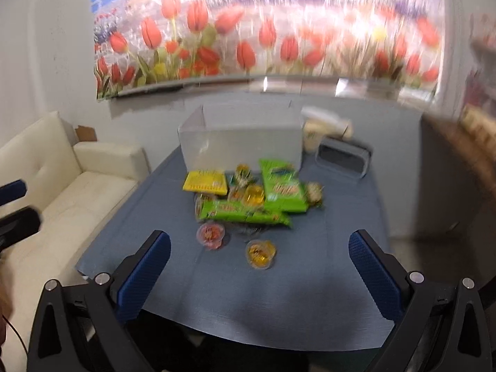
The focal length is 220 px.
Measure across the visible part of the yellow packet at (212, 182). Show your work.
Actual size ≈ 9.5 cm
Edges: (185, 179), (228, 184)
Size in pixels = √((228 − 185)² + (184 − 179)²) = 43 px
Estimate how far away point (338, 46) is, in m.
0.577
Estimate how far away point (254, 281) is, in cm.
29.2
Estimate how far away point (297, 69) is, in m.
0.647
